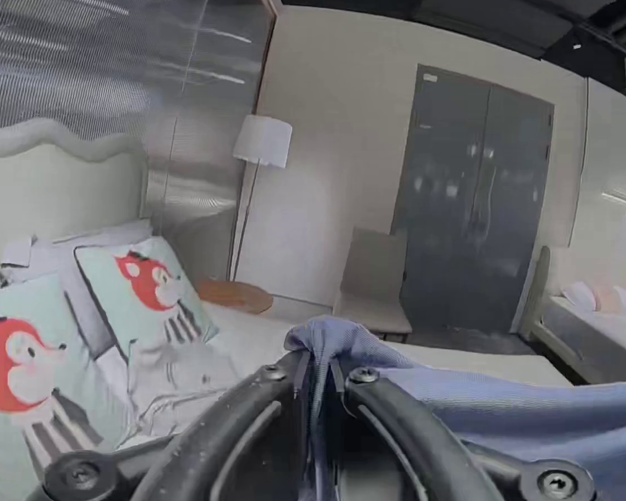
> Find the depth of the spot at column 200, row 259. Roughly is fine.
7 ft or so.
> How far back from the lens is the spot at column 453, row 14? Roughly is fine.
Somewhere near 7 ft.
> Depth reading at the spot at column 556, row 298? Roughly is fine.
The depth is 8 ft.
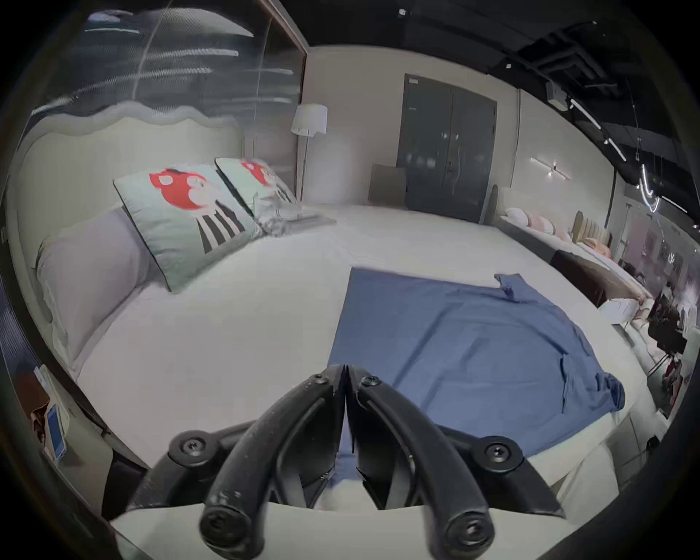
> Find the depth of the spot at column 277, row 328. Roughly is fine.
1 ft or so.
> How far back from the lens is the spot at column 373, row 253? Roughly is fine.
Somewhere near 2 ft.
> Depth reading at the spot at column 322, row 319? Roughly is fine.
The depth is 1 ft.
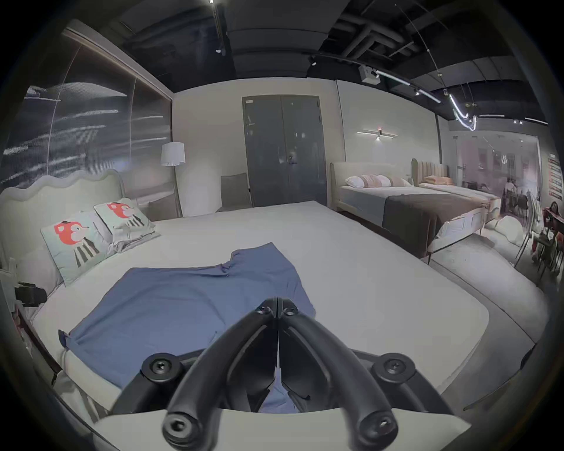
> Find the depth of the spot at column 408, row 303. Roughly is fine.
1 ft or so.
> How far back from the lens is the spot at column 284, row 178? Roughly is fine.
Somewhere near 10 ft.
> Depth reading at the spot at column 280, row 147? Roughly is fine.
The depth is 9 ft.
